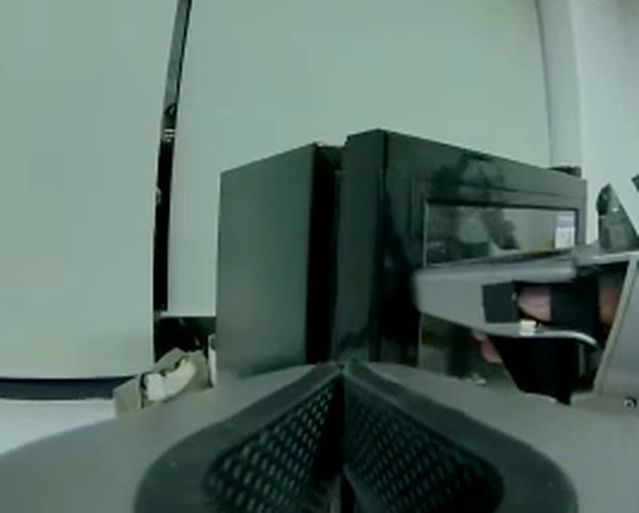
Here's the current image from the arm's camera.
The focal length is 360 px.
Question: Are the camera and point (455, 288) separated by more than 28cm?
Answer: no

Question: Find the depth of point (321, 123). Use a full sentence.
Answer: From the viewpoint of this photo, point (321, 123) is 107.4cm away.

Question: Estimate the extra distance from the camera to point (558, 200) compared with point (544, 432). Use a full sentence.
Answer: The depth of point (558, 200) minus the depth of point (544, 432) comes out to 27.2cm.

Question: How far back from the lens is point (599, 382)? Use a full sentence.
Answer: Point (599, 382) is at a depth of 13.2cm.

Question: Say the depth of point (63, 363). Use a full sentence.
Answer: Point (63, 363) appears at a camera distance of 86.4cm.

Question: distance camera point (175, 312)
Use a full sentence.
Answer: Measured from the camera, point (175, 312) is 99.9cm away.

